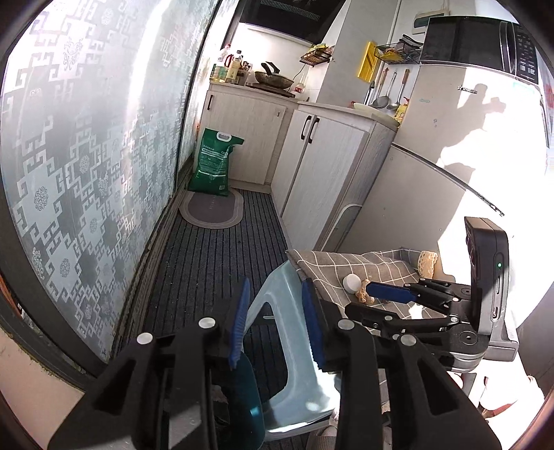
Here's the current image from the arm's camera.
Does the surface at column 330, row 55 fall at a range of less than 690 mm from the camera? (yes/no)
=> no
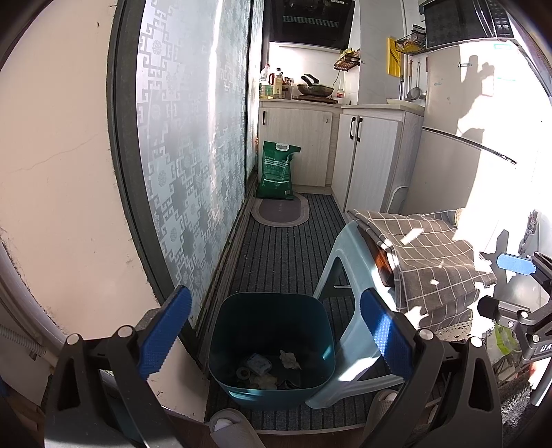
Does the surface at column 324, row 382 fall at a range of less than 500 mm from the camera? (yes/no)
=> yes
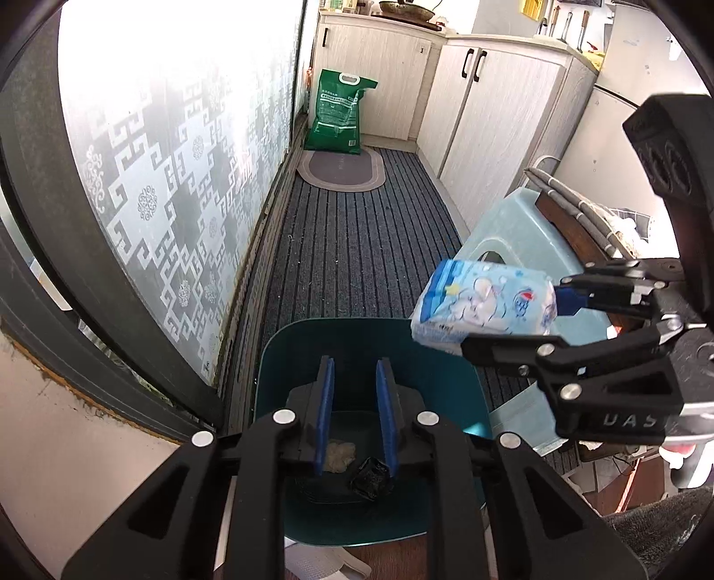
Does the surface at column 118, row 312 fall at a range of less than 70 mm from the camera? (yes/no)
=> no
